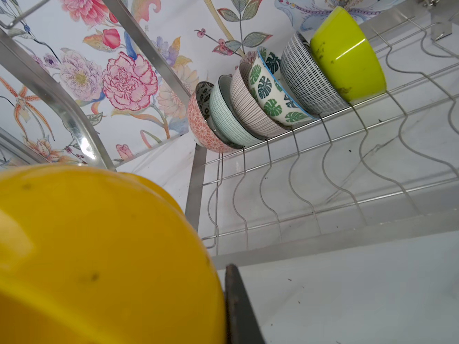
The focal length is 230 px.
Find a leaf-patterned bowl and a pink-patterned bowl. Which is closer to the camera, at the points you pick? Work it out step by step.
Leaf-patterned bowl: at (278, 104), depth ~ 28.3 cm
Pink-patterned bowl: at (207, 138), depth ~ 32.8 cm
Depths: 28.3 < 32.8
Answer: leaf-patterned bowl
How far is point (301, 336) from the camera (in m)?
0.212
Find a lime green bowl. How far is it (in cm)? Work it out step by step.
Location: (343, 53)
Edges: (323, 22), (371, 96)
Apparent span = sqrt((371 - 323)**2 + (96 - 22)**2) = 88 px
Real span ~ 9.7 cm
Depth = focal length * real span / apparent span = 230 * 9.7 / 88 = 25.4 cm
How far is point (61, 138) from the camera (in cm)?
70.2
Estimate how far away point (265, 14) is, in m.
0.452
